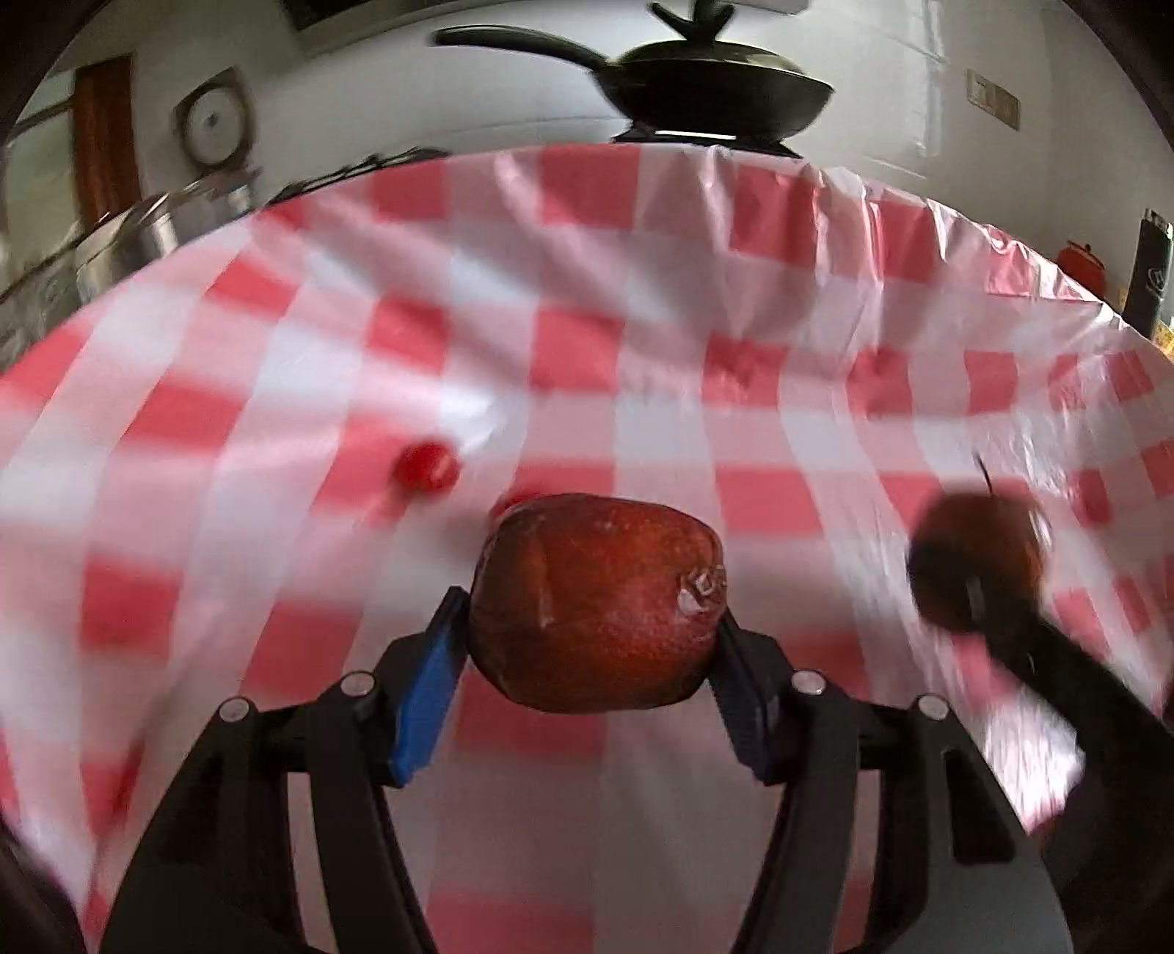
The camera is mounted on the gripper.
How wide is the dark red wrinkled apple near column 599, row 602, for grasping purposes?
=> I'd estimate 57 mm.
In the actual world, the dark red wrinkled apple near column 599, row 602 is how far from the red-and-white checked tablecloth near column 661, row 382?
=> Estimated: 234 mm.
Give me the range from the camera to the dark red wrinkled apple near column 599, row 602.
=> Looks like 87 mm.
